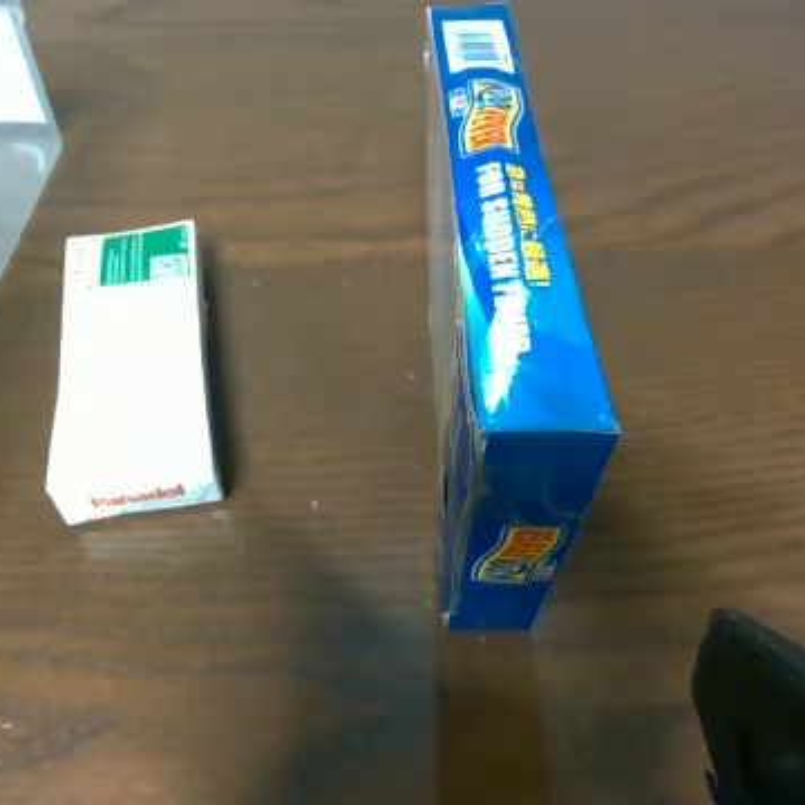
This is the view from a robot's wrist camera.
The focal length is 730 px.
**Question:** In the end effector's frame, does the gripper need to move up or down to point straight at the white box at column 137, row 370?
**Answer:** Down

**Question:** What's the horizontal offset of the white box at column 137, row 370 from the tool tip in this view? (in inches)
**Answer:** Left 2.7 in

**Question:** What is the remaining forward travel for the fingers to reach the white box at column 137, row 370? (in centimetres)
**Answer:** 15.3 cm

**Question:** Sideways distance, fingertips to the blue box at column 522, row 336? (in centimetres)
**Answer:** Right 3.6 cm

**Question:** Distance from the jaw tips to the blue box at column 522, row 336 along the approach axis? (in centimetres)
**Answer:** 6.1 cm

